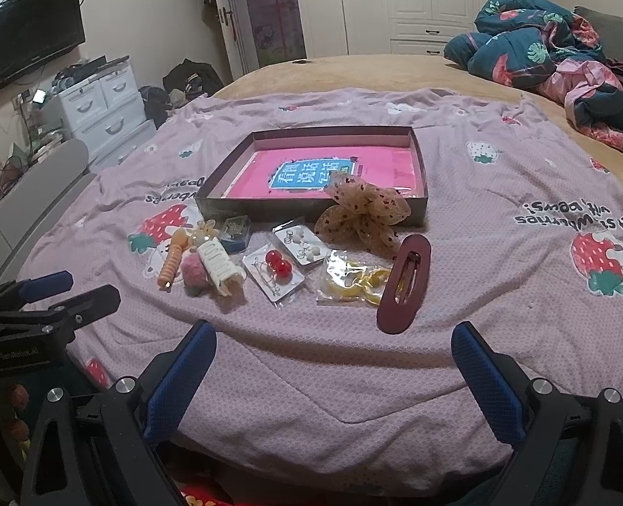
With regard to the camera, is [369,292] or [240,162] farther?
[240,162]

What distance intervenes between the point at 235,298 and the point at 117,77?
5.438ft

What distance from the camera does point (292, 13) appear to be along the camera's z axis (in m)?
2.615

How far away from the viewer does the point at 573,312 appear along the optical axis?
0.631 feet

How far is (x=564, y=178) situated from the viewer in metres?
0.321

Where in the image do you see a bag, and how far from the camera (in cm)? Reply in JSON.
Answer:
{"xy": [353, 285], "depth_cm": 26.3}

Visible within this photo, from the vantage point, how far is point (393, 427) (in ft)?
0.592

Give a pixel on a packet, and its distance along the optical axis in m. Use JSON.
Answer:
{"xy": [278, 264], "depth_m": 0.288}

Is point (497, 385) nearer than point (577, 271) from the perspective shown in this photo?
Yes

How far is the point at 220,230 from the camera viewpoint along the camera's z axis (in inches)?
13.60

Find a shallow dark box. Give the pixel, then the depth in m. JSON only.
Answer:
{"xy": [223, 205], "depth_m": 0.367}

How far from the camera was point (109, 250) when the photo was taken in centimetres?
38.1

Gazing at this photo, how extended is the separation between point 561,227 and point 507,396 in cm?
34.3

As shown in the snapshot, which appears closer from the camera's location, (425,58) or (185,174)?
(185,174)

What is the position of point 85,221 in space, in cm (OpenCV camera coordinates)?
(-46.4, -5.8, 45.9)

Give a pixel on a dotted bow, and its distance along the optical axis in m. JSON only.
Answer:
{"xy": [363, 212], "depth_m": 0.300}

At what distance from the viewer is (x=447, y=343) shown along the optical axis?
0.207 meters

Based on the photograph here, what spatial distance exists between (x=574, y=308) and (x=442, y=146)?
0.334 m

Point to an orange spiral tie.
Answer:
(171, 266)

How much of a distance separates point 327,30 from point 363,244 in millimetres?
2672

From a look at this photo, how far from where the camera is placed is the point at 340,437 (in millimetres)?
187

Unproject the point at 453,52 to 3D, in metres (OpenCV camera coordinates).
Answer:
(0.678, -0.986, 1.049)

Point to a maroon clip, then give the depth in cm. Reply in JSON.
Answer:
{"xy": [403, 283], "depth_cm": 25.1}
